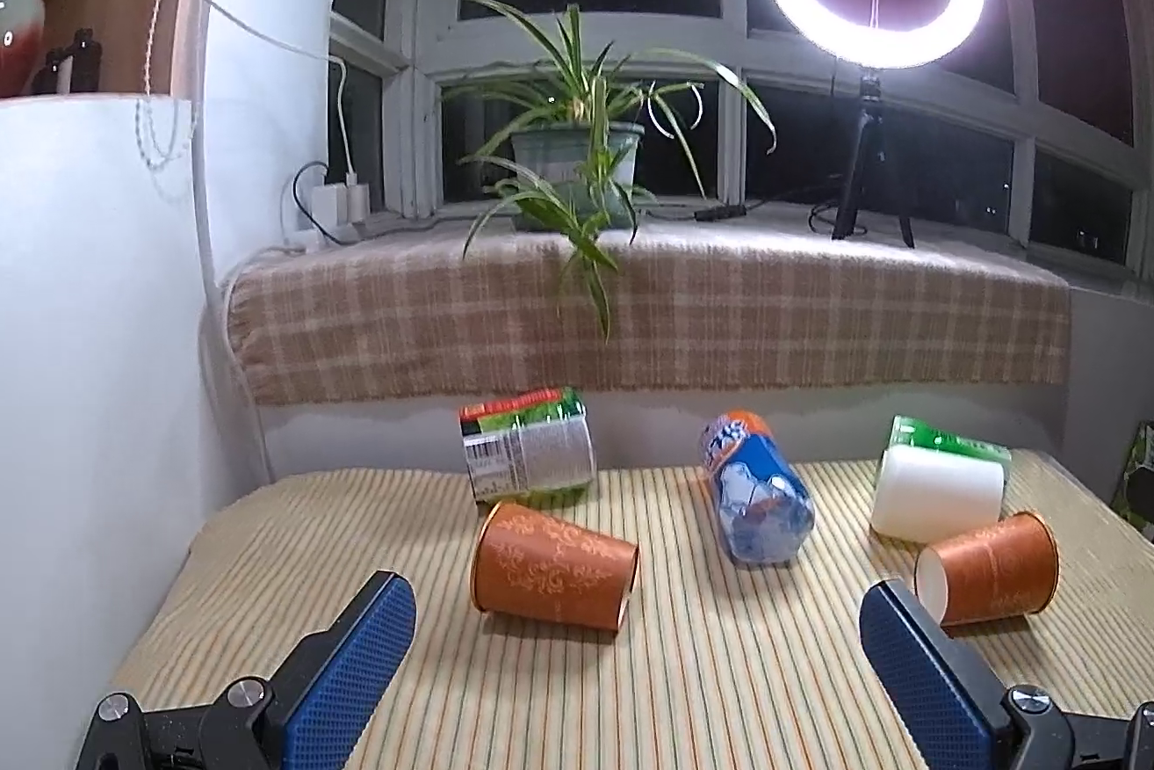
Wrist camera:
> Compute the real length of the cup at pixel (540,568).
1. 9.0 cm 2. 4.3 cm 3. 2.0 cm
1
> Out of the cloth at pixel (710,306) and the cup at pixel (540,568), which one is the farther away?
1. the cloth 2. the cup
1
> How wide is the cup at pixel (540,568), for grasping purposes?
1. 11.1 cm 2. 5.9 cm
2
> camera to the potted plant distance pls
1. 49.3 cm 2. 11.3 cm 3. 23.6 cm
1
